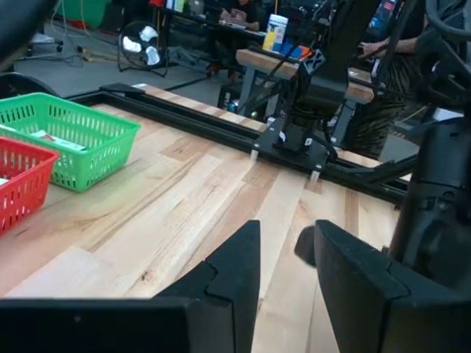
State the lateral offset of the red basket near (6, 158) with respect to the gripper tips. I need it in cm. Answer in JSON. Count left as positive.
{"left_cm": 25.9}

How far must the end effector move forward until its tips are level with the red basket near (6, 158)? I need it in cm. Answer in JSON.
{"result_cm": 20.2}

